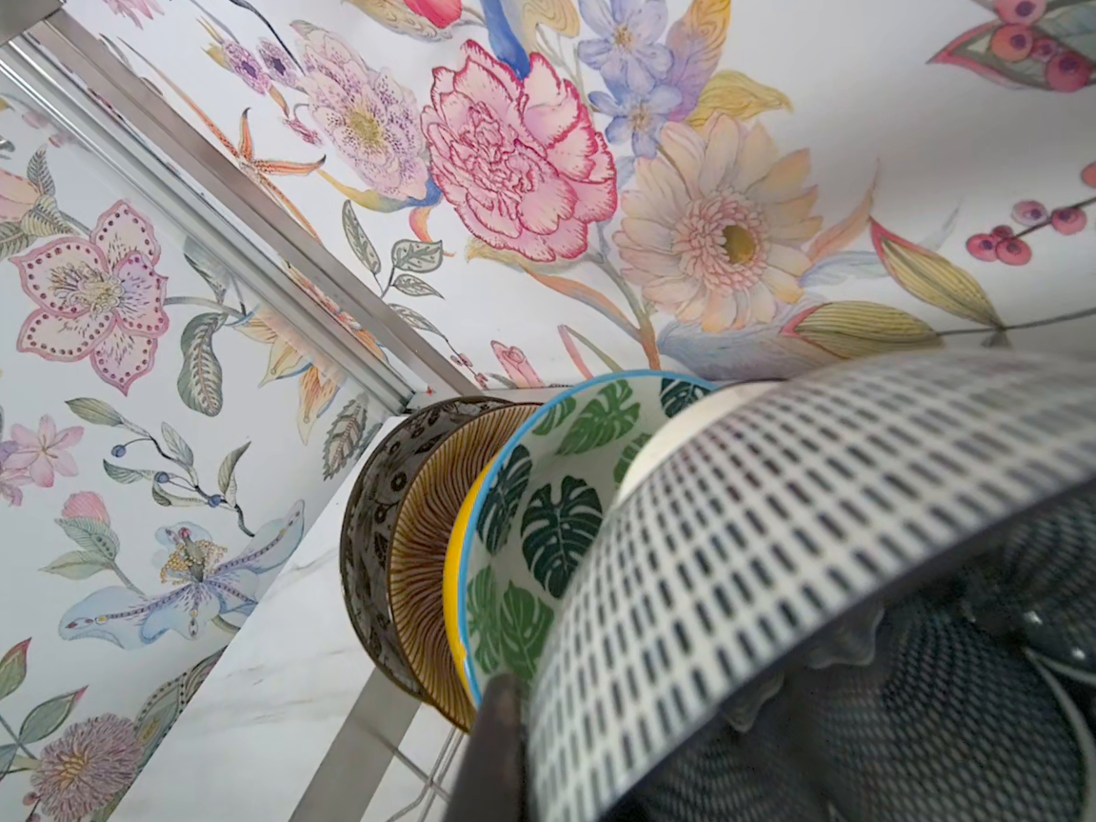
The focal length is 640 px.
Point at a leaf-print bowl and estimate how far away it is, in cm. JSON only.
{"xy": [555, 472], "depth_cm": 20.2}
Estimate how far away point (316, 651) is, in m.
0.497
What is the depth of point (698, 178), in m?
0.298
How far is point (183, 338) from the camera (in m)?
0.679
